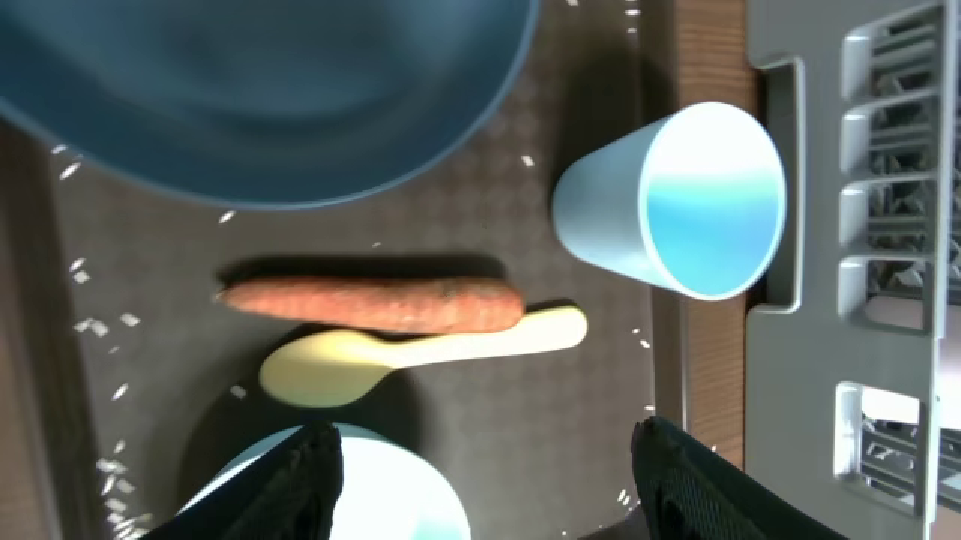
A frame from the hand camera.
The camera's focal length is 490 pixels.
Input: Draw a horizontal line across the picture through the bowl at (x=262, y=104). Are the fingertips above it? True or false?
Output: false
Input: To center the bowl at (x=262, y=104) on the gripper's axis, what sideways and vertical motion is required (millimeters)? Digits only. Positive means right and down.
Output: [-89, -47]
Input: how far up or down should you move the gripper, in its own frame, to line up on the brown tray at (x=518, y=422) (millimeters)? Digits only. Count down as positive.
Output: 113
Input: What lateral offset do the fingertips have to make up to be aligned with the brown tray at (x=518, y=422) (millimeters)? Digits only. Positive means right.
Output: 18
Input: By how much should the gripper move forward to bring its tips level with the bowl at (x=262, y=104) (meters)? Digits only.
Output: 0.135
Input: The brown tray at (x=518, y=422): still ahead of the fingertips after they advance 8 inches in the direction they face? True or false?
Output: false
